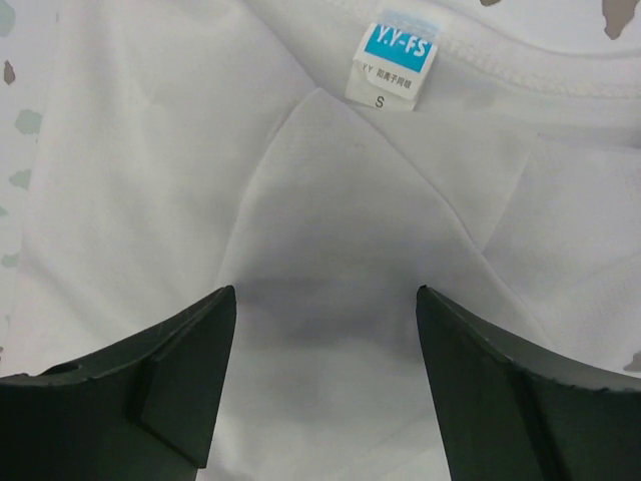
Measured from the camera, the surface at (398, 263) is 6 inches away.
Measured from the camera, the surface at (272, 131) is 6 inches away.
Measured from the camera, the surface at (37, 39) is 6 inches away.
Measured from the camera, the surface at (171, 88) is 6 inches away.
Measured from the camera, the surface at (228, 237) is 6 inches away.
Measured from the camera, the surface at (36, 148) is 6 inches away.
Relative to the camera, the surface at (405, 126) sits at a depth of 6 inches.
